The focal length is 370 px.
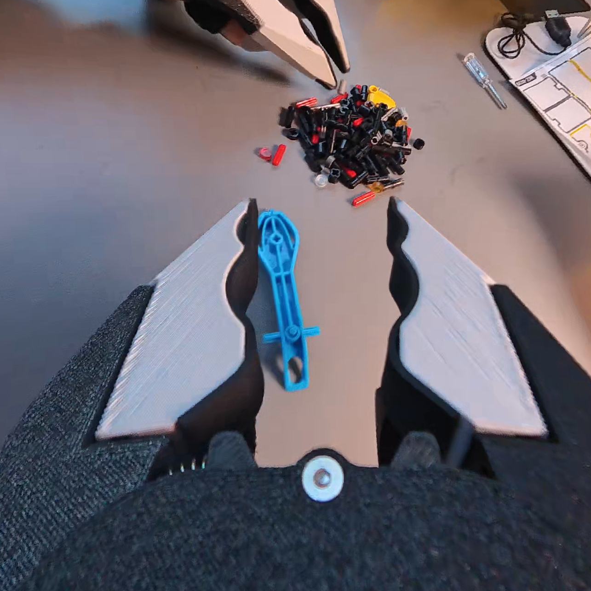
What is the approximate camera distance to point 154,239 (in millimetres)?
209

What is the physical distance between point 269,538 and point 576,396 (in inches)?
2.24

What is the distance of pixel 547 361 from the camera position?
7.2 centimetres

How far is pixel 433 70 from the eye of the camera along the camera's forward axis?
275mm

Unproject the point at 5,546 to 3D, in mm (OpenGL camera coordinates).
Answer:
(-37, -31, -58)

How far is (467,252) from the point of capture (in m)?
0.228

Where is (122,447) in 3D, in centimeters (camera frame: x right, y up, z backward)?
(-2.7, -2.3, -6.6)

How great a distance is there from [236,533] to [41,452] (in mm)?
36

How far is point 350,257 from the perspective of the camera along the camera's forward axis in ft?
0.716

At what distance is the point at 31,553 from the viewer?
0.057 meters

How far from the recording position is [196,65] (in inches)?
9.72

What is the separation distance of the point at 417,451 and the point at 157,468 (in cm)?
4.0

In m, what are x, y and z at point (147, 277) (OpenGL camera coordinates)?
(-0.076, 0.012, -0.202)

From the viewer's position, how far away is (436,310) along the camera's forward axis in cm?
8.4

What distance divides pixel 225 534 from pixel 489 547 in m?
0.032

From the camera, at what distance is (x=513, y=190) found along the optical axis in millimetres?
247

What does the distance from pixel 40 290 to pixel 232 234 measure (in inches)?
5.32
